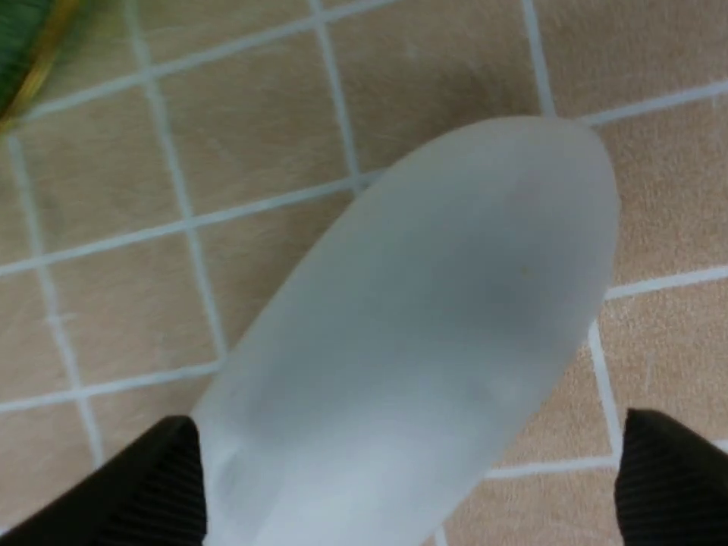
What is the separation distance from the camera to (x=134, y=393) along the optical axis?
219 millimetres

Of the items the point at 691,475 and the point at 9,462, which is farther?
the point at 9,462

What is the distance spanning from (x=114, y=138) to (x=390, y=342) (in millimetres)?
120

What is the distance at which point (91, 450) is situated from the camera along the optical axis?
22.6 centimetres

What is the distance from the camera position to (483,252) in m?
0.140

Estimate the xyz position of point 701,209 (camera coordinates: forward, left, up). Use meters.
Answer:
(0.171, -0.085, 0.016)

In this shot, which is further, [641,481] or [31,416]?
[31,416]

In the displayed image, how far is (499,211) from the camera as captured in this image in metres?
0.140

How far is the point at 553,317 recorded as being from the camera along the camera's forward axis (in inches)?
5.60

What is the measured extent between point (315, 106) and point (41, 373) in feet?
0.415

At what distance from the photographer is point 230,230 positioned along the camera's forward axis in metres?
0.204

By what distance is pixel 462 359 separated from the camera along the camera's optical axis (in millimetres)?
140

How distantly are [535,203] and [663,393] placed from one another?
0.075 meters

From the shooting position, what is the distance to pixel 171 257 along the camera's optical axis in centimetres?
21.1

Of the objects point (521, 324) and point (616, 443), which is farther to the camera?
point (616, 443)

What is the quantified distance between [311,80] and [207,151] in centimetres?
3.8

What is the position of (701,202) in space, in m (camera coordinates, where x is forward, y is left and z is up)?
(0.171, -0.085, 0.018)

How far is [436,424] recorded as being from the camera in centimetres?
14.1

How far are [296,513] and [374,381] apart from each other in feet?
0.109

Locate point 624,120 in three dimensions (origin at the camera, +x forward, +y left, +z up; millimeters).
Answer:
(172, -65, 38)

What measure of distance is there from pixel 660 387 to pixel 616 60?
0.279 ft

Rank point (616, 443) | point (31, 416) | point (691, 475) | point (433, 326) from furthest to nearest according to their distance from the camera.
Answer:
1. point (31, 416)
2. point (616, 443)
3. point (433, 326)
4. point (691, 475)

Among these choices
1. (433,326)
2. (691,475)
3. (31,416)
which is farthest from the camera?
(31,416)
